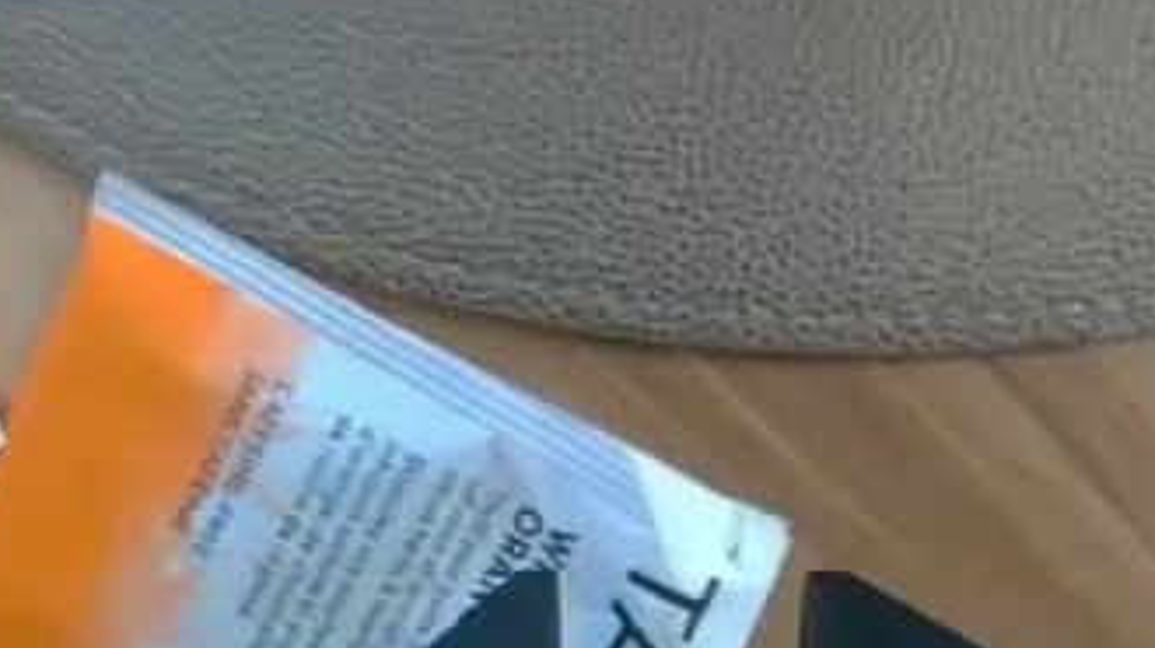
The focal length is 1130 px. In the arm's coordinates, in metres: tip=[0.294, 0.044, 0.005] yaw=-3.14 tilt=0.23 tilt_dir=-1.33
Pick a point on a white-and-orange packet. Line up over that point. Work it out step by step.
White-and-orange packet: at (257, 544)
Where the gripper would land: (696, 566)
Offset right in the image ≈ -0.049 m
Offset up in the image ≈ 0.002 m
Image right, in the arm's axes = (cos(yaw), sin(yaw)) = (cos(-3.14), sin(-3.14)) = (-1.000, -0.002)
Image up, in the arm's axes = (-sin(yaw), cos(yaw)) = (0.002, -1.000)
Move = offset right × image right + offset up × image up = -0.049 × (-1.000, -0.002) + 0.002 × (0.002, -1.000) = (0.049, -0.002) m
Target = tip + move = (0.294, 0.044) + (0.049, -0.002) = (0.343, 0.042) m
Length of the move = √(0.049² + (-0.002)²) = 0.049 m
Already lined up (within 0.02 m)? 0.049 ≥ 0.02, so no
